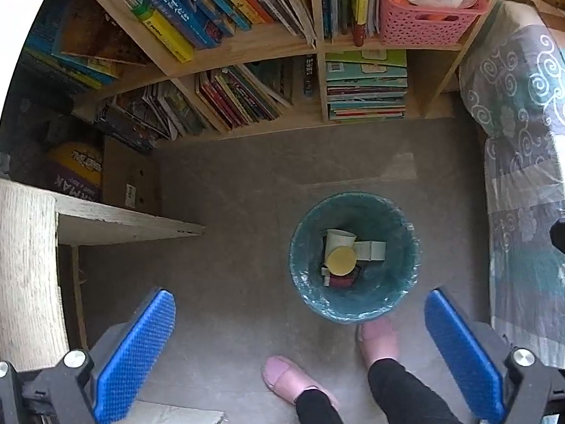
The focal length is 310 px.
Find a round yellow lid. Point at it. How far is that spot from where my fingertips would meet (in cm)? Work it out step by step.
Where the fingertips would meet: pixel (299, 291), depth ≈ 13.1 cm
Round yellow lid: pixel (342, 261), depth ≈ 75.7 cm
Ahead = object depth - fingertip depth = 75.7 - 13.1 = 62.6 cm
Right of the fingertips ≈ 10.4 cm
Down from the fingertips ≈ 9.0 cm
Distance = √(ahead² + right² + down²) = √(62.6² + 10.4² + 9.0²) = 64.1 cm
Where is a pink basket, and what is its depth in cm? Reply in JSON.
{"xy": [431, 14], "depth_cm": 40.1}
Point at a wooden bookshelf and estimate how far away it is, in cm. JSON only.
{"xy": [318, 49], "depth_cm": 51.6}
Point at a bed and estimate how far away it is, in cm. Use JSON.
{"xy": [537, 177], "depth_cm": 46.2}
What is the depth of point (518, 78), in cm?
46.6
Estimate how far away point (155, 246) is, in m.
0.875
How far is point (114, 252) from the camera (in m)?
0.877
